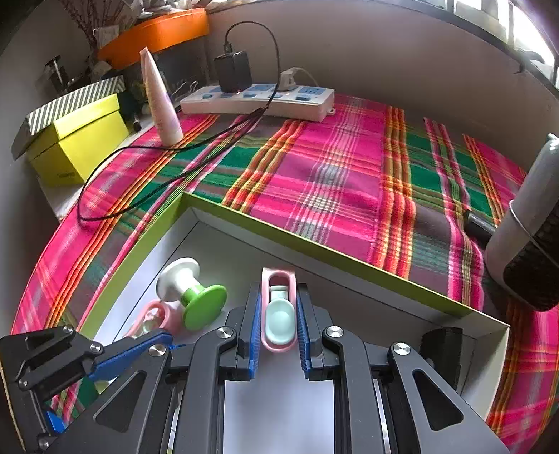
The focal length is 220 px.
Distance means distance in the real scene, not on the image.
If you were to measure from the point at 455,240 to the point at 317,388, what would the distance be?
5.98 inches

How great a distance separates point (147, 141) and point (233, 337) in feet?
1.13

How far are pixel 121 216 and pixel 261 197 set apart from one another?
0.16 metres

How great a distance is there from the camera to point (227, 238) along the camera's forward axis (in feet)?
0.52

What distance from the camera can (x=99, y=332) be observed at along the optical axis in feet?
0.34

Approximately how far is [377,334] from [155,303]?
0.14 meters

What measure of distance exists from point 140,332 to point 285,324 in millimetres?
92

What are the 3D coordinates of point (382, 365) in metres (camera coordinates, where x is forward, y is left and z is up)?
(0.061, -0.037, -0.049)

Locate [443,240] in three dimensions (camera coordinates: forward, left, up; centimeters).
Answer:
(14.2, -13.3, -0.9)

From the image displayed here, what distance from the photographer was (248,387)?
0.330ft

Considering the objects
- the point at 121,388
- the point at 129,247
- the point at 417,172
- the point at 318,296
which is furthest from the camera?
the point at 417,172

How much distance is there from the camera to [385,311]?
0.12m

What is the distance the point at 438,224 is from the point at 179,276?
0.20 metres

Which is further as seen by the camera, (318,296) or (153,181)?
(153,181)

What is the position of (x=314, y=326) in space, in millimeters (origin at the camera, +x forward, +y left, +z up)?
(82, -14, -40)

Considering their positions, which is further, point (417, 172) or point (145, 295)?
point (417, 172)

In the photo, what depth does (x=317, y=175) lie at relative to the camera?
19.1cm

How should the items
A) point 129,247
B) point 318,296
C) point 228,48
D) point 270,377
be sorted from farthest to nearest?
point 228,48 → point 129,247 → point 318,296 → point 270,377

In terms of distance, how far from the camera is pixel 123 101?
12.63 inches

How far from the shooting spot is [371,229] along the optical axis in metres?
0.16

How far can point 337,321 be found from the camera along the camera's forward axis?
11.8cm

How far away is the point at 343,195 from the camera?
0.18 meters
